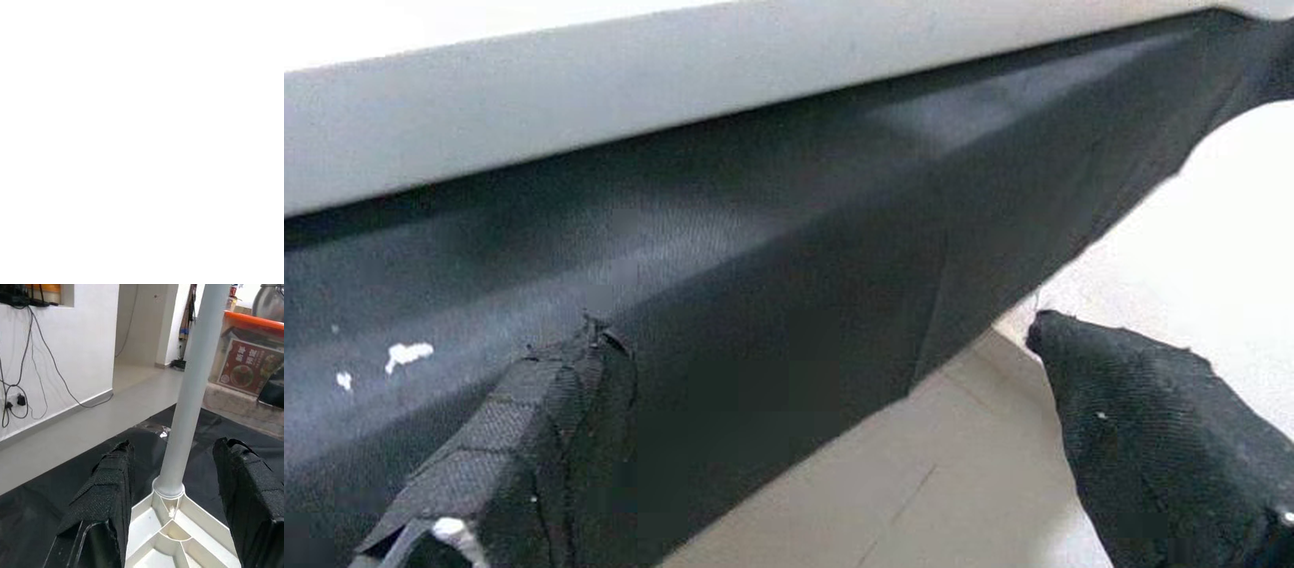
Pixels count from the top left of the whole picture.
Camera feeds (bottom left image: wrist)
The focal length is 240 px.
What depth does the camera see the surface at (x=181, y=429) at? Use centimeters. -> Roughly 29.4 cm
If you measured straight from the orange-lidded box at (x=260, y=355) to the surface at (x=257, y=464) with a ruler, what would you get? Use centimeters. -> Roughly 94.5 cm
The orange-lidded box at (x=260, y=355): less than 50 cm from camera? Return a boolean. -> False
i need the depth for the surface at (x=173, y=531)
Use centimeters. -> Roughly 32.4 cm
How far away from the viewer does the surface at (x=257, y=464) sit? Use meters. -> Roughly 0.075 m
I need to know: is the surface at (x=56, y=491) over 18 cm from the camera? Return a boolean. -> True
